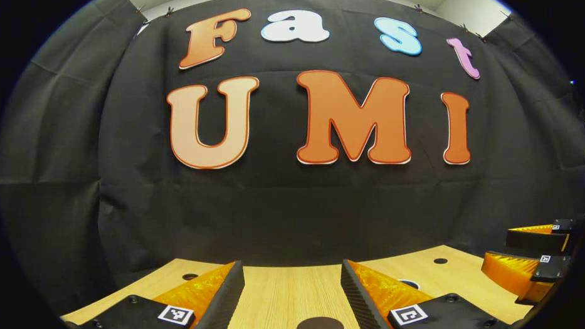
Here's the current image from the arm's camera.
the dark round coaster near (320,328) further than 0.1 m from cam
Yes.
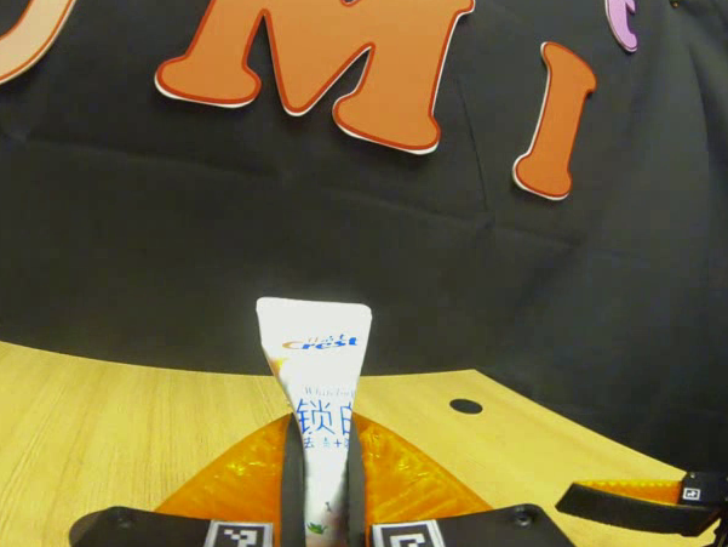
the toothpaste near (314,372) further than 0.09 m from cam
Yes.
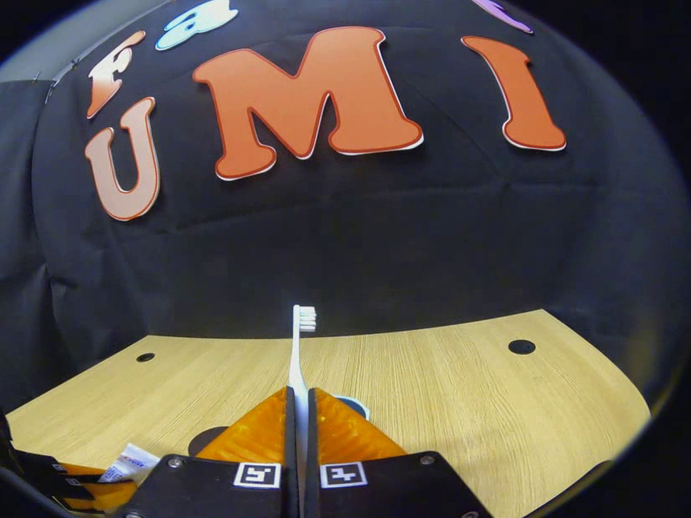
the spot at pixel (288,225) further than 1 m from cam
No.
